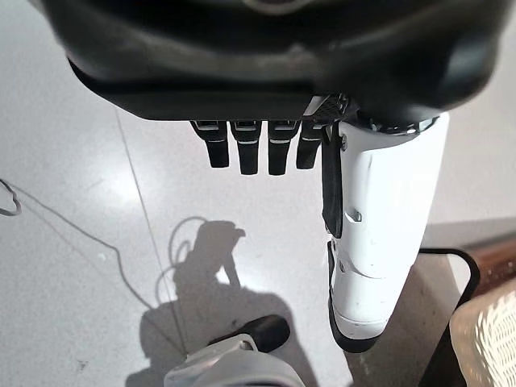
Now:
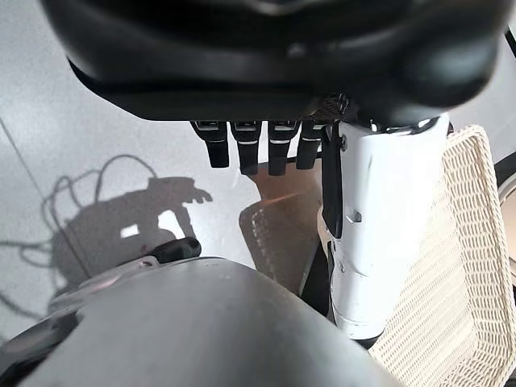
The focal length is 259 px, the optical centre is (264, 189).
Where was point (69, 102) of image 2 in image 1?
[192, 185]
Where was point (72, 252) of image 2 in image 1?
[173, 318]
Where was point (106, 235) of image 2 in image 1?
[203, 304]
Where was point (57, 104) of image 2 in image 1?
[184, 186]
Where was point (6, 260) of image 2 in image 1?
[123, 318]
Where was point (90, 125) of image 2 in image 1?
[205, 203]
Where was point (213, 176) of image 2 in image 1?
[302, 255]
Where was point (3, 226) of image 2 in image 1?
[127, 287]
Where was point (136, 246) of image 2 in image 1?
[227, 320]
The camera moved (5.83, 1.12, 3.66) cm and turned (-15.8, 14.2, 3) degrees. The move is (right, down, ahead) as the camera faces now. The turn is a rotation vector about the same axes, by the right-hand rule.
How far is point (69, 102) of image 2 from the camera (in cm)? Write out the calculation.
Match in image 1: (192, 185)
Lens distortion: small
With the camera's turn undone = (192, 185) rotated by (15.8, -14.2, -3) degrees = (108, 113)
Shift in x = 108 - 69 = 39 px
Pixels from centre = 108 - 264 = -156 px
Depth = (focal length * move right - pixels from centre * move ahead) / shift = (259 * 5.83 - (-156) * 3.66) / 39 = (1509.97 - (-570.96)) / 39 = 2080.93 / 39 = 53.4 cm
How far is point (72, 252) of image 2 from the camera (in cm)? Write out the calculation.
Match in image 1: (173, 318)
Lens distortion: small
With the camera's turn undone = (173, 318) rotated by (15.8, -14.2, -3) degrees = (112, 253)
Shift in x = 112 - 72 = 40 px
Pixels from centre = 112 - 264 = -152 px
Depth = (focal length * move right - pixels from centre * move ahead) / shift = (259 * 5.83 - (-152) * 3.66) / 40 = (1509.97 - (-556.32)) / 40 = 2066.29 / 40 = 51.7 cm
